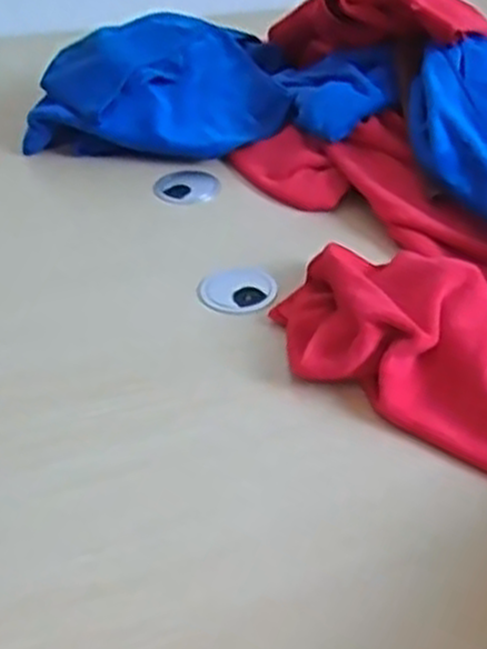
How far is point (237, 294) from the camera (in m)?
0.74
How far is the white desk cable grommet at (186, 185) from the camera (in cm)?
88.4
